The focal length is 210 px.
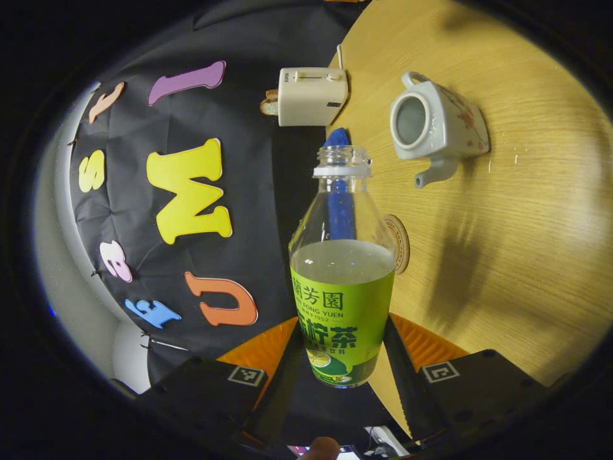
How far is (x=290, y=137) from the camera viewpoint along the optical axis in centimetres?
59.1

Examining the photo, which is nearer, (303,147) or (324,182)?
(324,182)

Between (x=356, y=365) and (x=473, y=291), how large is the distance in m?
0.13

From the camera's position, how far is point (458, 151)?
9.3cm

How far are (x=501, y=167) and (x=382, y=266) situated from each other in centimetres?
13.0

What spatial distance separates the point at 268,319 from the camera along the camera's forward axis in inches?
29.23

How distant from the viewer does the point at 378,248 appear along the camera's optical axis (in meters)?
0.10

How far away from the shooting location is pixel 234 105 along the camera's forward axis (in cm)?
53.4

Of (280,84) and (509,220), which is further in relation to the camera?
(280,84)

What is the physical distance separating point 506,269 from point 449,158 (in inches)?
4.27

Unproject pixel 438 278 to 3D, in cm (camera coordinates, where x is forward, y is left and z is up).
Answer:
(18.5, -14.5, -6.2)

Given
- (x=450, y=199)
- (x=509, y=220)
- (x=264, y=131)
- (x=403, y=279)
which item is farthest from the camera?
(x=264, y=131)

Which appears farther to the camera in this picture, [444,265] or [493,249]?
[444,265]

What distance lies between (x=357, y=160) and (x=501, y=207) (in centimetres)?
12.2

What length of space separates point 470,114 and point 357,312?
6.40 inches

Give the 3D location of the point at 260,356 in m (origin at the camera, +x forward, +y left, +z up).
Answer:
(0.087, 0.028, -0.075)

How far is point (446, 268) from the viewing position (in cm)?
17.3

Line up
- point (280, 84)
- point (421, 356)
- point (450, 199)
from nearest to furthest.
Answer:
1. point (421, 356)
2. point (450, 199)
3. point (280, 84)

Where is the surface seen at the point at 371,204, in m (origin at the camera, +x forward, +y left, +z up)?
(0.101, -0.033, 0.015)

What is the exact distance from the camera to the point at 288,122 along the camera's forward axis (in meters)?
0.46

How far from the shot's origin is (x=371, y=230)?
96 mm

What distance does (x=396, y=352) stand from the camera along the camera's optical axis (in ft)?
0.27

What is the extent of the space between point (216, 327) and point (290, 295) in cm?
41.5
